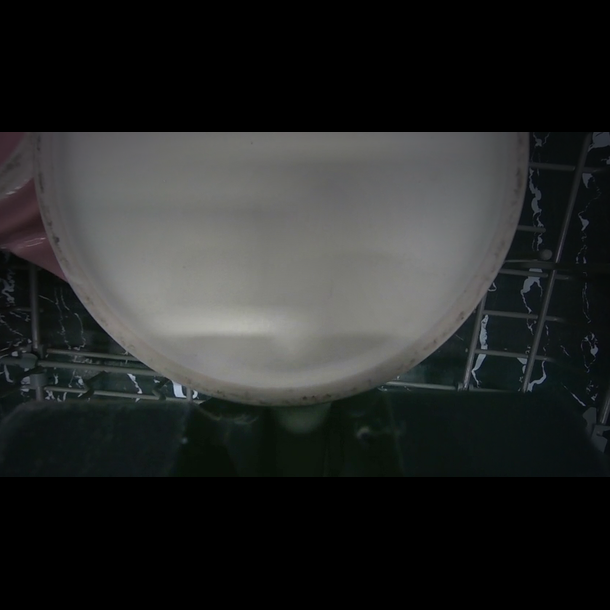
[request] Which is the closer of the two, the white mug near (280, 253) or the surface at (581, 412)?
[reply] the white mug near (280, 253)
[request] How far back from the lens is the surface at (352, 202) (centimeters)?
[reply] 6.9 cm
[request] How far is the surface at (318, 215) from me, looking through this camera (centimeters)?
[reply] 7.0 cm
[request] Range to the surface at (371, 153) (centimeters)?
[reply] 6.9 cm
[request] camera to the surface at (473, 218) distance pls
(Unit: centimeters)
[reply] 7.0 cm
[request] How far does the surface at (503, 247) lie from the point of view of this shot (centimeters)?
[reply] 7.0 cm
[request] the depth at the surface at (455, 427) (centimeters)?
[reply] 3.2 cm
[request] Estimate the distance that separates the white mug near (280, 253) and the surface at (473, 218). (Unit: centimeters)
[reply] 4.4 cm
